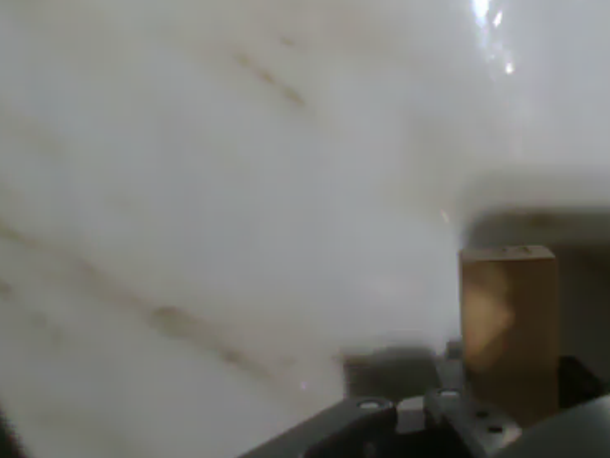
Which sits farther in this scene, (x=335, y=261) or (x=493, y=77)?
(x=335, y=261)

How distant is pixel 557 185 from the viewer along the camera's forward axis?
182mm

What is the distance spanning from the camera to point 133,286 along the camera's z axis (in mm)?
219

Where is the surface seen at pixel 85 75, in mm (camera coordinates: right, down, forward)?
(-58, -41, 207)

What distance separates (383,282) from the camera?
0.20m

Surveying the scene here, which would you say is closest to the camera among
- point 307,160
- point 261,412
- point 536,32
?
point 536,32

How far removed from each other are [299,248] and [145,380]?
63 mm

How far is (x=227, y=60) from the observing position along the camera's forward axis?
0.20m

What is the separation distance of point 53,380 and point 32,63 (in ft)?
0.30

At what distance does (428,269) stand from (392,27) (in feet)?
0.21

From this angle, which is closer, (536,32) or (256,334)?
(536,32)

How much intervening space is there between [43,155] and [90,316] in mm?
48

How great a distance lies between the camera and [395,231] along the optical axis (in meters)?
0.20

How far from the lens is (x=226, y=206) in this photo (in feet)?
0.68

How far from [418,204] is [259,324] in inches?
2.24

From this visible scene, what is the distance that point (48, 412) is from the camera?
9.35 inches

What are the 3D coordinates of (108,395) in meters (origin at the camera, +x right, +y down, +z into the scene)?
(-0.057, 0.049, 0.231)

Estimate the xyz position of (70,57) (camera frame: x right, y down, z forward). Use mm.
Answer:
(-62, -46, 207)

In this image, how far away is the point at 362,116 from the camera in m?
0.19

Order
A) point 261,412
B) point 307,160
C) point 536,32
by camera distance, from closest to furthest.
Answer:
1. point 536,32
2. point 307,160
3. point 261,412

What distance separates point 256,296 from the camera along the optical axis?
0.691 feet

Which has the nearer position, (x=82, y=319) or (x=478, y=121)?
(x=478, y=121)

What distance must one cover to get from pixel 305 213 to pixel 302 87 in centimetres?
3.3
